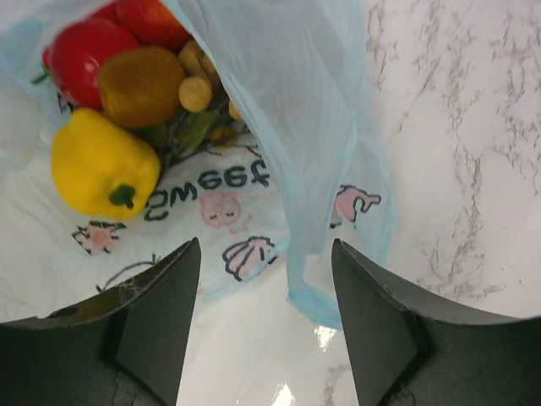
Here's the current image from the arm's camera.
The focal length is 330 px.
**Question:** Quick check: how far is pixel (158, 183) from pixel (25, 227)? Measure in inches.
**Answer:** 5.5

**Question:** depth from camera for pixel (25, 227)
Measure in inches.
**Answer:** 12.2

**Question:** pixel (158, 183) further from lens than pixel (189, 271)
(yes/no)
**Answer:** yes

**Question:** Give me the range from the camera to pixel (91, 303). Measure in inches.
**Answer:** 3.2

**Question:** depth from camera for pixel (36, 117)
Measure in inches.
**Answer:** 12.9

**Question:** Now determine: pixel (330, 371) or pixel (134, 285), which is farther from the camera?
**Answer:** pixel (330, 371)

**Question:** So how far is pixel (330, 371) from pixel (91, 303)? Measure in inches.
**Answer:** 9.6

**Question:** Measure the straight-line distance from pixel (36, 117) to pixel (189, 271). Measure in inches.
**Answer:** 12.0

